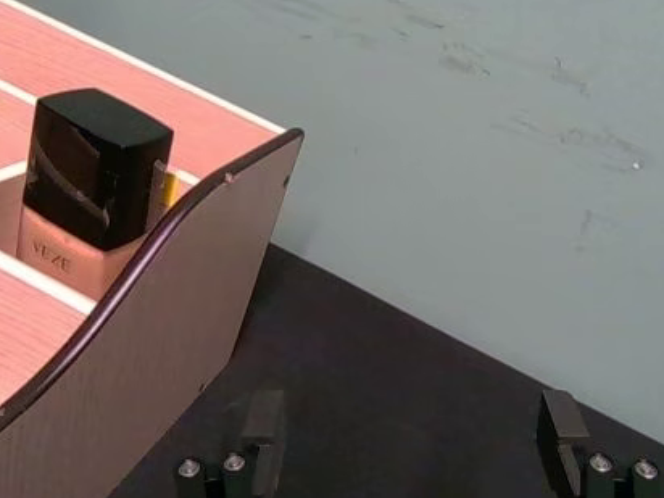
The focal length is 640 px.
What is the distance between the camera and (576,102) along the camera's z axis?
0.35m

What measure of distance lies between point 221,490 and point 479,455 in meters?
0.23

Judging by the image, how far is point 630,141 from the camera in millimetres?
350

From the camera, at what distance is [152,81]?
284 mm

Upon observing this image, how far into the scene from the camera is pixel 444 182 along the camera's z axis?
1.319 feet

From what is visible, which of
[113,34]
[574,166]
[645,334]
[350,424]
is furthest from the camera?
[113,34]

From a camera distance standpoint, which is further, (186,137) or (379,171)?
(379,171)

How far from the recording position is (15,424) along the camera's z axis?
166 millimetres

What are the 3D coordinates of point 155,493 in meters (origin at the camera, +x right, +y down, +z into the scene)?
(-0.070, 0.098, 0.268)

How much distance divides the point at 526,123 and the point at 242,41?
0.628 ft

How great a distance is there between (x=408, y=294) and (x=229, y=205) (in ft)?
0.77

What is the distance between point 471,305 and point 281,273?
0.427 ft

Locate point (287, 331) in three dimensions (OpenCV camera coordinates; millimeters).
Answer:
(-25, 47, 378)

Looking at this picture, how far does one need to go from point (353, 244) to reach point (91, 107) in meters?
0.26

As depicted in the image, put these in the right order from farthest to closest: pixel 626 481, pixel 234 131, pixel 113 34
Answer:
1. pixel 113 34
2. pixel 234 131
3. pixel 626 481

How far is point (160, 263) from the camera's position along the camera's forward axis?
0.651 feet

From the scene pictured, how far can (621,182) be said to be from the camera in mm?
362

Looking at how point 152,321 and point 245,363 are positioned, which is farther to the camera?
point 245,363

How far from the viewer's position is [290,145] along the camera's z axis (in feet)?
0.86

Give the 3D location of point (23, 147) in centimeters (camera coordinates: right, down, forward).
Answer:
(-12.0, -4.0, 25.6)

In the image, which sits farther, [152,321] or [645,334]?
[645,334]

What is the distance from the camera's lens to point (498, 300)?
42.1 centimetres

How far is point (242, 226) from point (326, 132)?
179 millimetres
